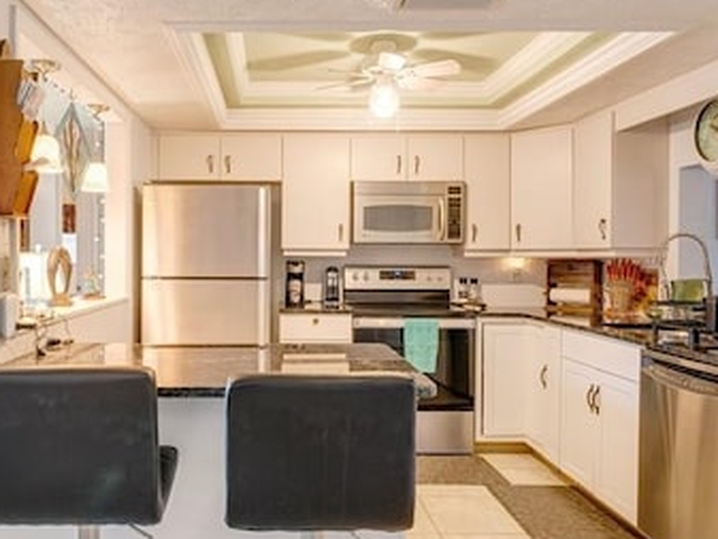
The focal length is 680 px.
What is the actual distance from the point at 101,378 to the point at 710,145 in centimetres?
324

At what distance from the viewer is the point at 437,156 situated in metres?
4.68

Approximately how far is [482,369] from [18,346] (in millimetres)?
3052

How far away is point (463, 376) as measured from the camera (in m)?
4.45

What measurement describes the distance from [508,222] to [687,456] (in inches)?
87.6

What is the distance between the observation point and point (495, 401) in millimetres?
4445

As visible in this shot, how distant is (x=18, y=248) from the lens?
2.08 meters

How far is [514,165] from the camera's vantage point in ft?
15.4

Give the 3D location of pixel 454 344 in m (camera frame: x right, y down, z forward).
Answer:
(0.60, 0.49, 4.50)

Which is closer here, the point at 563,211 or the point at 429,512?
the point at 429,512

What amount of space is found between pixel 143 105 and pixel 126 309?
115 centimetres

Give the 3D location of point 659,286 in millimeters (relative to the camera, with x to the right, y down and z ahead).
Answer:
(1718, 99, 4167)

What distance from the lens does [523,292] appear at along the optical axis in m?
5.08

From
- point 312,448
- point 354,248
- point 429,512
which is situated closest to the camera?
point 312,448

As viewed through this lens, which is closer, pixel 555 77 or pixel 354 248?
pixel 555 77

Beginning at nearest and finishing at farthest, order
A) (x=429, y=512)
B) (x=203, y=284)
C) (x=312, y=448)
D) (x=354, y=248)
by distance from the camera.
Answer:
(x=312, y=448)
(x=429, y=512)
(x=203, y=284)
(x=354, y=248)

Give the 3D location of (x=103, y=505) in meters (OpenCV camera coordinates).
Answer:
(-0.58, 0.54, 1.48)

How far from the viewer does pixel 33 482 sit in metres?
1.45

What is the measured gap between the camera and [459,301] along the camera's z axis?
197 inches

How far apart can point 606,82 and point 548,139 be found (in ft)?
3.65

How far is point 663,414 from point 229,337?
7.68 feet

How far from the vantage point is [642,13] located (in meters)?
2.47
